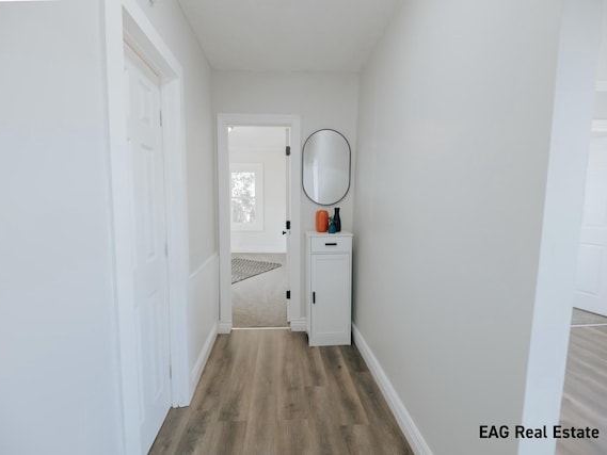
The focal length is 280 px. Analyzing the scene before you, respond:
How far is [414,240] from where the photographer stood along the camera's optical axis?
1647 millimetres

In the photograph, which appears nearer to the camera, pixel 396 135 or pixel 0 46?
pixel 0 46

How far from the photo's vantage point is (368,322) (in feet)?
7.98

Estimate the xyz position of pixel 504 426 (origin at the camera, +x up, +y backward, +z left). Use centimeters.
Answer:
(-67, -99, -67)

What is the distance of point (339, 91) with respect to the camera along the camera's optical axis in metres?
2.87

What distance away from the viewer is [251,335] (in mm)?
2890

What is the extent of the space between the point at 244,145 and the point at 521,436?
21.4 feet

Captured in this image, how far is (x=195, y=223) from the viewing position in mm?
2127

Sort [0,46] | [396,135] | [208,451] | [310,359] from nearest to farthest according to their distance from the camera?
[0,46], [208,451], [396,135], [310,359]

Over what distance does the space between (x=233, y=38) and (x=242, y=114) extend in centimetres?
67

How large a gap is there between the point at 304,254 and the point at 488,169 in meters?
2.10

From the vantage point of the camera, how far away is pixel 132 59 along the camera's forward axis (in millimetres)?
1358

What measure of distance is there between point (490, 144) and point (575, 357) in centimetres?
270

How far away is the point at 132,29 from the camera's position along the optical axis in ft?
3.96

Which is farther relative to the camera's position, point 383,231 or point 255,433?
point 383,231

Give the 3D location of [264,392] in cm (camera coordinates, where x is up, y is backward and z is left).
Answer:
(-118, -203, 29)

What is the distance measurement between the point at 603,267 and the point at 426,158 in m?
3.60

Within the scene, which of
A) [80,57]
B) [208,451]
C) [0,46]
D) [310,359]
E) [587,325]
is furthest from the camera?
[587,325]

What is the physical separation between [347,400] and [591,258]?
3.65 metres

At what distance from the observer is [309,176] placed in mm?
2916

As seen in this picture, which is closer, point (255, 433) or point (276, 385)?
point (255, 433)

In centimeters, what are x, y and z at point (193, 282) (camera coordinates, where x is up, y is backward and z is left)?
(-40, -204, 81)

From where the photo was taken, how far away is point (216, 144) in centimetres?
274
